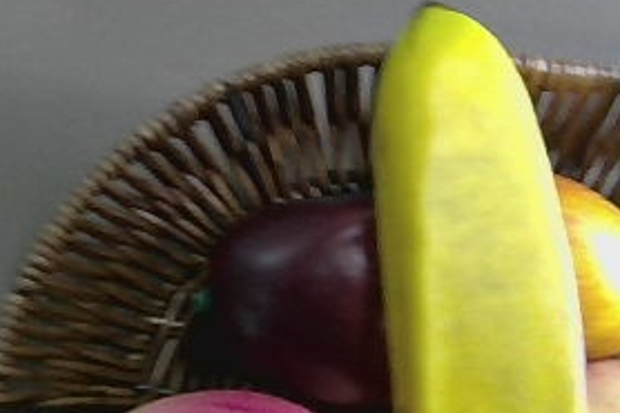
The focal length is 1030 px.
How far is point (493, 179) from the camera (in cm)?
24.0
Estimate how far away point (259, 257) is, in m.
0.278
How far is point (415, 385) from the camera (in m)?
0.230
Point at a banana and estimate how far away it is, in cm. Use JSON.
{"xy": [473, 248], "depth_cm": 23.4}
